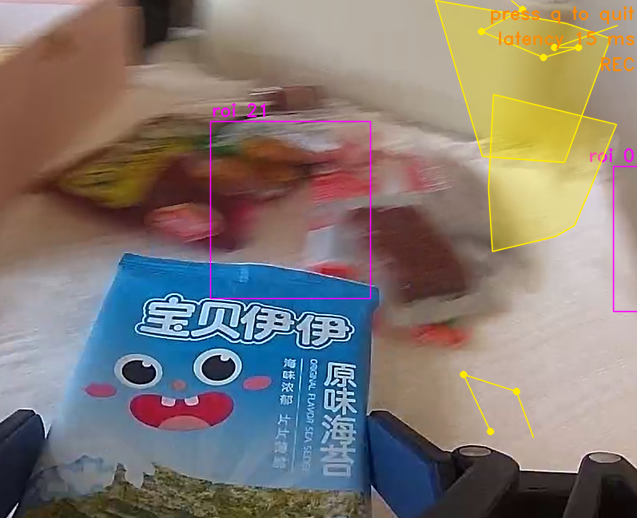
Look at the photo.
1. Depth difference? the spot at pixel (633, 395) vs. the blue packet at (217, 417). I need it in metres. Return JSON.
{"value_m": 0.089}
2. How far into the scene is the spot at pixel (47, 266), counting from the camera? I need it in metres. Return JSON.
{"value_m": 0.219}
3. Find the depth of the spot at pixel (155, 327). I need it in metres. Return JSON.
{"value_m": 0.149}
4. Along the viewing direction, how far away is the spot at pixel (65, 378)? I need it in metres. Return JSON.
{"value_m": 0.180}
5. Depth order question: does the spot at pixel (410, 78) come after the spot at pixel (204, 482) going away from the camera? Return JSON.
{"value": true}
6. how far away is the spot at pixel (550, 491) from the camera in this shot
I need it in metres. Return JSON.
{"value_m": 0.080}
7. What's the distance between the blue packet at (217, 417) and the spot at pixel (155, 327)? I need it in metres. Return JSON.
{"value_m": 0.033}
